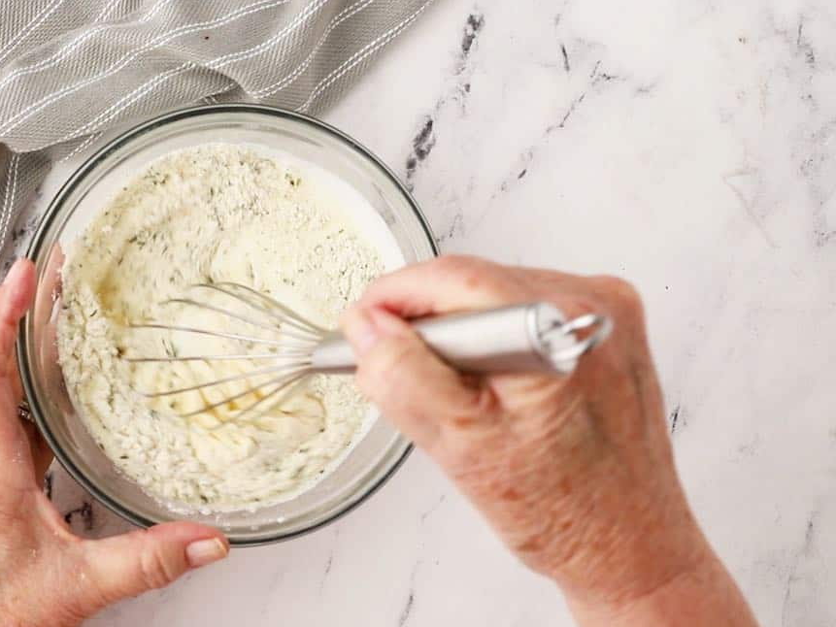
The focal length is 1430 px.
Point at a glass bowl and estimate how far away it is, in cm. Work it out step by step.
Location: (91, 202)
Endpoints: (183, 516), (228, 104)
Apparent span = √((228 - 183)² + (516 - 104)²) = 414 px
True span ≈ 23.2 cm
Distance = focal length · true span / apparent span = 1430 · 23.2 / 414 = 80.1 cm
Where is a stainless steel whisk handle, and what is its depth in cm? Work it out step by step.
Location: (491, 342)
Endpoints: (312, 355), (610, 330)
Apparent span = √((610 - 312)² + (355 - 330)²) = 299 px
True span ≈ 11.9 cm
Distance = focal length · true span / apparent span = 1430 · 11.9 / 299 = 56.9 cm
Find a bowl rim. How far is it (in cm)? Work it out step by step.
Location: (53, 214)
Endpoints: (130, 519), (246, 103)
Apparent span = √((246 - 130)² + (519 - 103)²) = 432 px
True span ≈ 23.8 cm
Distance = focal length · true span / apparent span = 1430 · 23.8 / 432 = 78.8 cm
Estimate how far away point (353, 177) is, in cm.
81.9
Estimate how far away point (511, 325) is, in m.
0.560
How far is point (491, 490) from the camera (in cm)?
64.6
